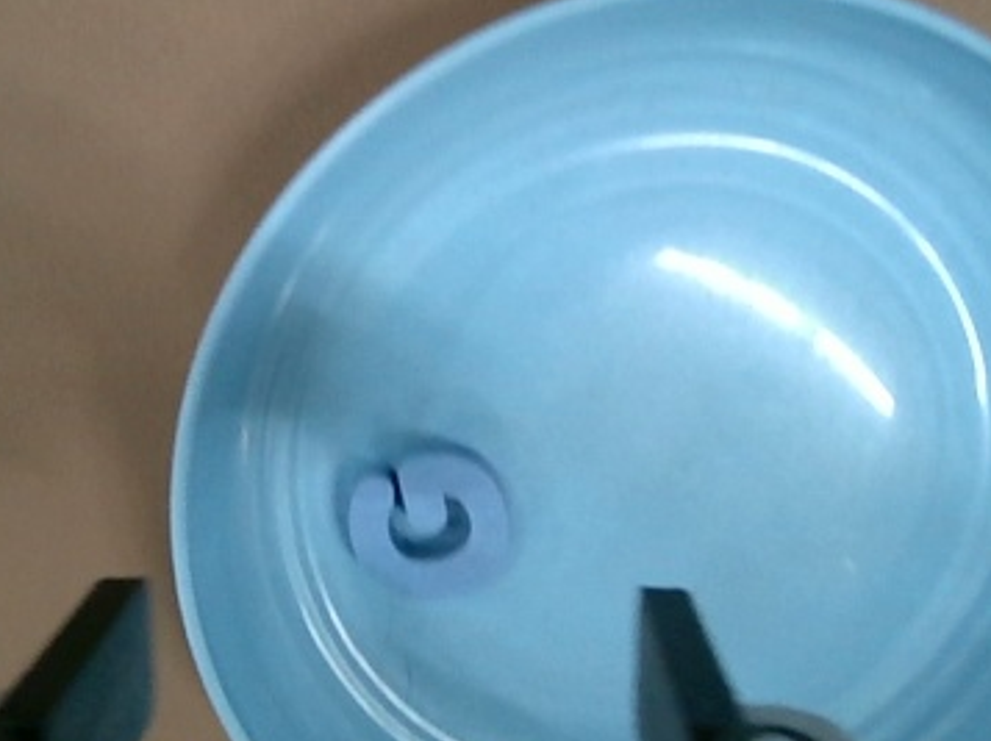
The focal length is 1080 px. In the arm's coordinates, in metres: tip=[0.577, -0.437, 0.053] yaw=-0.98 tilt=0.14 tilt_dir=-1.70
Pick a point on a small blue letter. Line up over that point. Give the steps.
Small blue letter: at (428, 520)
Where the gripper would land: (383, 523)
Gap right in the picture ~ 0.009 m
Gap up in the picture ~ 0.000 m
Picture right, in the arm's axes = (cos(yaw), sin(yaw)) = (cos(-0.98), sin(-0.98)) = (0.557, -0.830)
Picture up, in the arm's axes = (-sin(yaw), cos(yaw)) = (0.830, 0.557)
Move = gap right * picture right + gap up * picture up = 0.009 * (0.557, -0.830) + 0.000 * (0.830, 0.557) = (0.005, -0.007) m
Target = tip + move = (0.577, -0.437) + (0.005, -0.007) = (0.582, -0.444) m
Distance to move = sqrt(0.005**2 + (-0.007)**2) = 0.009 m
Lined up to begin with (within 0.02 m)? 0.009 < 0.02, so yes
